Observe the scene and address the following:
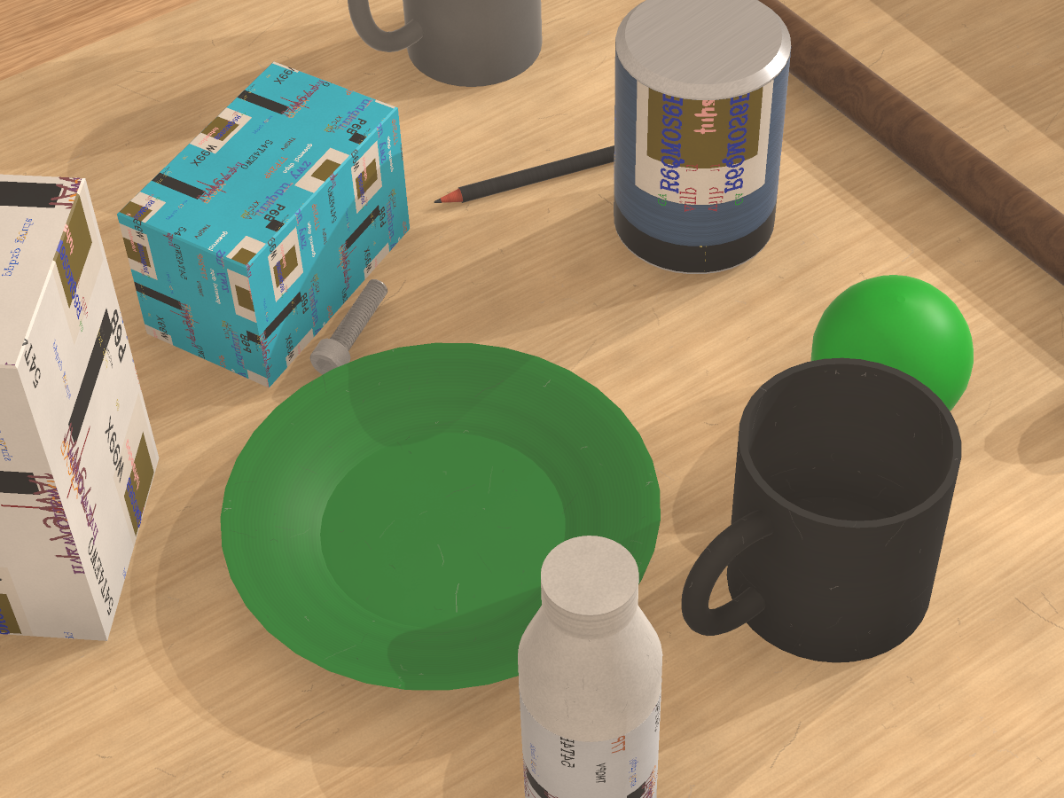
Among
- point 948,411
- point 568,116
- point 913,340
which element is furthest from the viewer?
point 568,116

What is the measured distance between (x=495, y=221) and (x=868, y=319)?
0.680 ft

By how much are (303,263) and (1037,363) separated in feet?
1.04

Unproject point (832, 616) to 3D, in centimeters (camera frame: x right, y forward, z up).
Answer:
(11.1, 72.5, -8.0)

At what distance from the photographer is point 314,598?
761mm

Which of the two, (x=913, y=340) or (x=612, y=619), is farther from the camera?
(x=913, y=340)

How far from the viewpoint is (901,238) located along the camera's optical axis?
89.8 centimetres

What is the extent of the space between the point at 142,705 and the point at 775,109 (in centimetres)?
35.6

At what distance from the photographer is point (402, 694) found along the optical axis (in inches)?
29.23

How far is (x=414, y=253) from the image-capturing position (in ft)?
2.95

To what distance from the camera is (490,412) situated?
0.82 metres

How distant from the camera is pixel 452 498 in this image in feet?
2.62

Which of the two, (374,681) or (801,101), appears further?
(801,101)

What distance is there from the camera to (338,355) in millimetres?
840

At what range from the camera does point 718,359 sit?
851 mm

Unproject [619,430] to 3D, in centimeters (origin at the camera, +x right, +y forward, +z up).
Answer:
(3.6, 80.3, -1.3)

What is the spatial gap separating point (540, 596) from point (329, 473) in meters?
0.11

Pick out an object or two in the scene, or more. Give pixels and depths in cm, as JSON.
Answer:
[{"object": "can", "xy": [699, 131], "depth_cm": 81.7}, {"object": "mug", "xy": [838, 470], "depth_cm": 78.1}]
